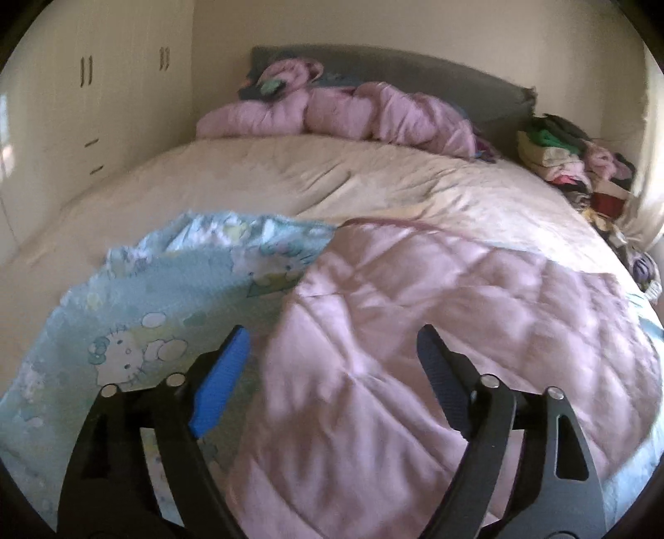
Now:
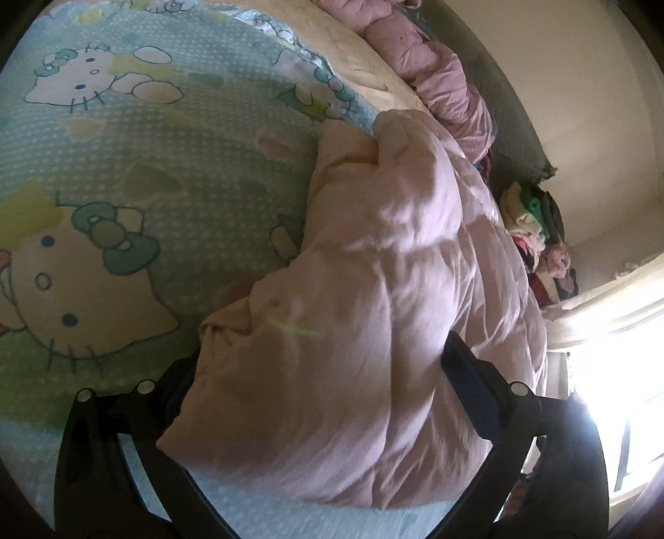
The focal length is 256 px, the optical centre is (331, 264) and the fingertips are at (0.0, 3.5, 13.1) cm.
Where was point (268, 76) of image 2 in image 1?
[231, 286]
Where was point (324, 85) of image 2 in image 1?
[274, 256]
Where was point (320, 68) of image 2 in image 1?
[264, 241]
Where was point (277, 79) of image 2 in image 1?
[237, 284]
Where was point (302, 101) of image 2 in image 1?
[264, 285]
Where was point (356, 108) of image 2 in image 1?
[311, 251]
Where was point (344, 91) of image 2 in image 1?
[292, 248]
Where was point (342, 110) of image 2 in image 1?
[302, 262]
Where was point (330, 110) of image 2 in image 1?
[290, 273]
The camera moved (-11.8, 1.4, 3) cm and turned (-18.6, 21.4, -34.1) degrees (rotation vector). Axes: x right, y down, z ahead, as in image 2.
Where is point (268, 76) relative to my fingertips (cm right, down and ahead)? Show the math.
In image 1: (231, 286)
Lens distortion: large, but it has little effect on this depth
Corrected for the turn = (231, 286) rotated by (18.6, -21.4, 34.1) degrees = (123, 82)
Shift in x = 123 - 268 = -145 px
Pixels from centre = 123 - 331 = -208 px
Depth = (focal length · move right - pixels from centre · move ahead) / shift = (256 · (-11.8) - (-208) · 3) / (-145) = (-3020.8 - (-624)) / (-145) = -2396.8 / (-145) = 16.5 cm
Right of the camera ≈ -5.3 cm
Down from the camera ≈ -15.5 cm
From the fingertips = (right, down, depth) - fingertips = (-5.3, -15.5, 16.5) - (0.0, 3.5, 13.1) = (-5.3, -19.0, 3.4) cm
Between the fingers? no
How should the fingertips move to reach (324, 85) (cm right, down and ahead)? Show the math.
In image 1: (274, 256)
Lens distortion: large, but it has little effect on this depth
Corrected for the turn = (274, 256) rotated by (18.6, -21.4, 34.1) degrees = (201, 90)
Shift in x = 201 - 324 = -123 px
Pixels from centre = 201 - 331 = -130 px
Depth = (focal length · move right - pixels from centre · move ahead) / shift = (256 · (-11.8) - (-130) · 3) / (-123) = (-3020.8 - (-390)) / (-123) = -2630.8 / (-123) = 21.4 cm
Right of the camera ≈ -0.7 cm
Down from the camera ≈ -18.2 cm
From the fingertips = (right, down, depth) - fingertips = (-0.7, -18.2, 21.4) - (0.0, 3.5, 13.1) = (-0.7, -21.7, 8.3) cm
Between the fingers? no
